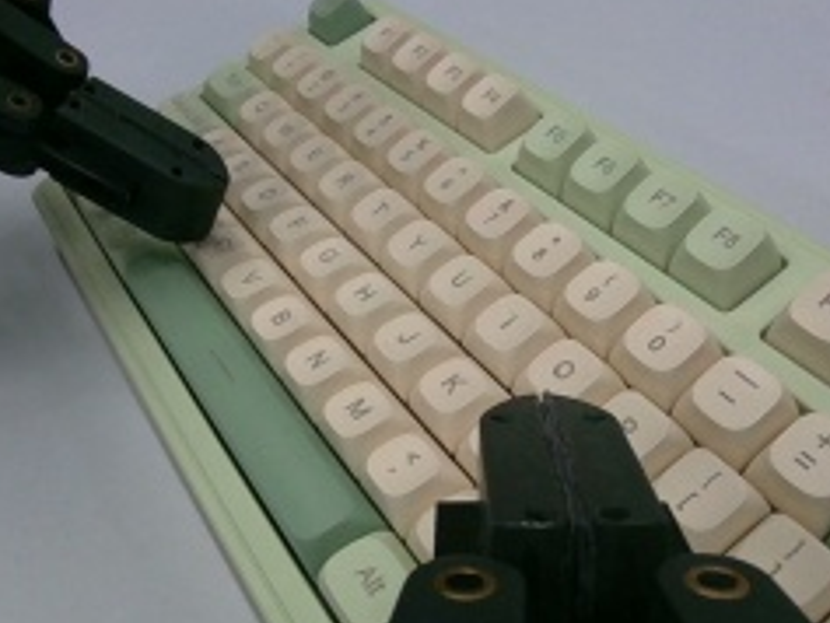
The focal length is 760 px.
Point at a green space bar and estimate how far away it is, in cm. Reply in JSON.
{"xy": [320, 505], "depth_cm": 15.2}
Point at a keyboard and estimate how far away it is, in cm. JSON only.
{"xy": [464, 257], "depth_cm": 18.3}
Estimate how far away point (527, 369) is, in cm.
16.1
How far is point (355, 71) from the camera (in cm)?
25.2
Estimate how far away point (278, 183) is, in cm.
21.8
